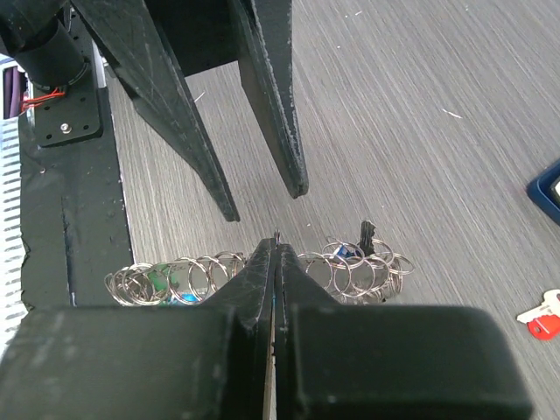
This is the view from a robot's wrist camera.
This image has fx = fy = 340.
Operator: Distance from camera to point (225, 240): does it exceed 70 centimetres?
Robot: No.
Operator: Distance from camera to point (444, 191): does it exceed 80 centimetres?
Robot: No.
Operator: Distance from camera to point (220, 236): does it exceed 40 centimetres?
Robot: No.
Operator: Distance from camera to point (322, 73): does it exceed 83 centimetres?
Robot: No.
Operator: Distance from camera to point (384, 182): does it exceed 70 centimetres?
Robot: No.
